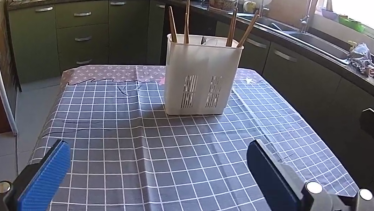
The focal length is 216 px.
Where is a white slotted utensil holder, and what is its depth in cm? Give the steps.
Location: (202, 77)
Endpoints: (165, 73), (234, 78)
Apparent size = √((234 − 165)² + (78 − 73)²) = 69 px
True size ≈ 14.0 cm
Depth = focal length × true size / apparent size = 216 × 14.0 / 69 = 43.8 cm
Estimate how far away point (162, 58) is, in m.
1.92
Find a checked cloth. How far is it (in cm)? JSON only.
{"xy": [160, 168], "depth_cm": 32.1}
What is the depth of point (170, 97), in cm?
42.6
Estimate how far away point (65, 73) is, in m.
0.61
